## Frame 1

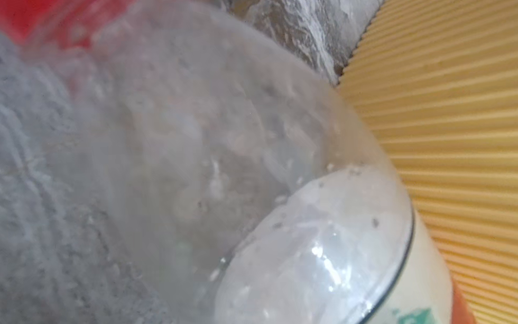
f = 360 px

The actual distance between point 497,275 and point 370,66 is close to 84 mm.
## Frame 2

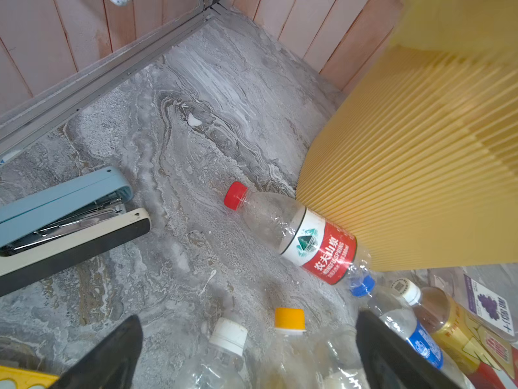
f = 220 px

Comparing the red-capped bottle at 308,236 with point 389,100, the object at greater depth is the red-capped bottle at 308,236.
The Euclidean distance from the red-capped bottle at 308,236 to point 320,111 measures 291 mm.
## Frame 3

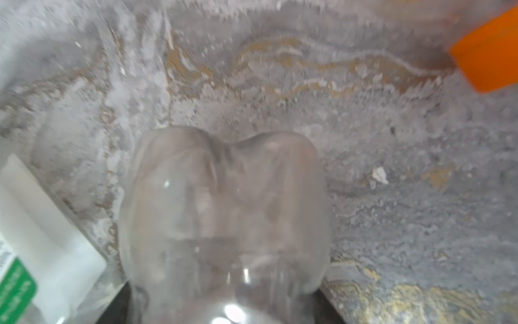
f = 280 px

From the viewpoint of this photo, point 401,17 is 123 mm away.
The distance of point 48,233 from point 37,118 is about 76 mm.
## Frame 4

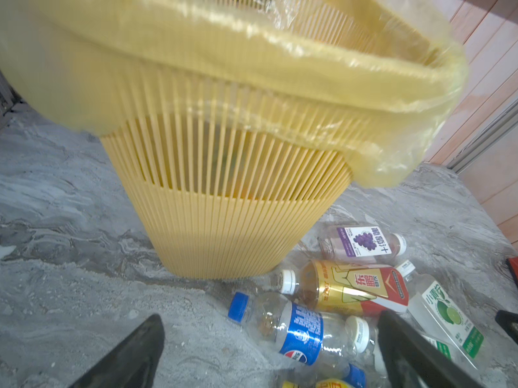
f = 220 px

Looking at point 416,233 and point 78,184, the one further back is point 416,233.
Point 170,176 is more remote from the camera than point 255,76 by 58 mm.
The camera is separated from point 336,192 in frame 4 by 182 mm.
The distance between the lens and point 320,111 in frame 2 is 441 mm.
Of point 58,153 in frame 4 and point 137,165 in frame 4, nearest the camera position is point 137,165 in frame 4.
